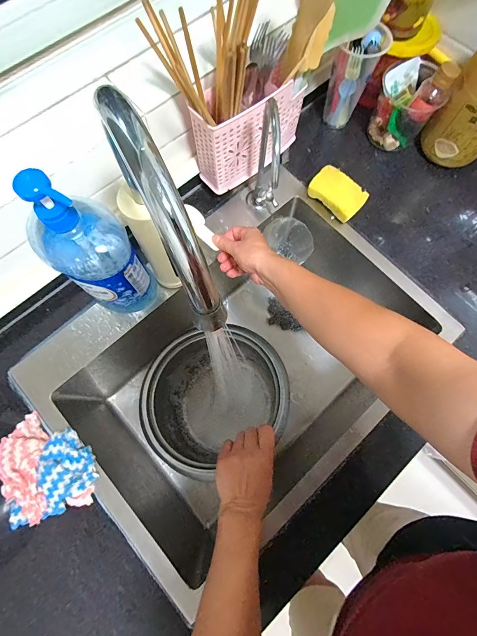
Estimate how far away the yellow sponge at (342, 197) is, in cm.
58.3
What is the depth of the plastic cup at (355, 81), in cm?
57.2
